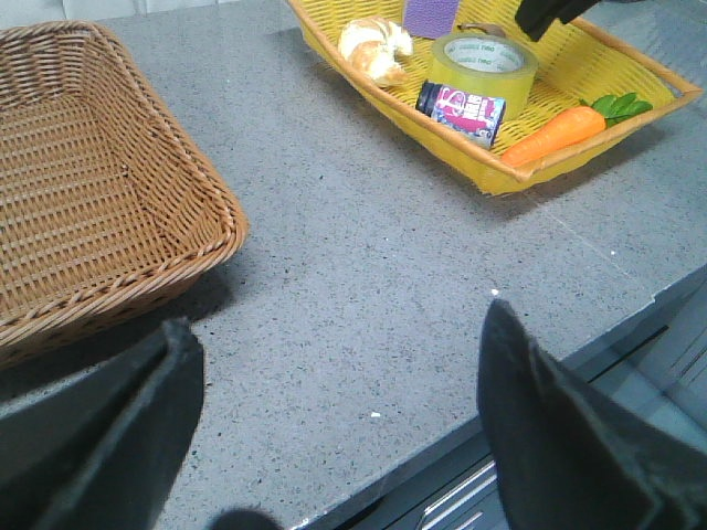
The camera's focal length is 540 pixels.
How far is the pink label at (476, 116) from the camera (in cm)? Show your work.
True size ~ 6.1 cm
Edge pixels: (435, 103), (499, 124)
Size in pixels = sqrt((499 - 435)**2 + (124 - 103)**2) = 67 px
Distance from the camera = focal length * true size / size in pixels = 540 * 6.1 / 67 = 49.2 cm
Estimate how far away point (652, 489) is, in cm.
6.3
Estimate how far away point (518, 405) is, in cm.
9.4
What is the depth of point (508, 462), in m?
0.095
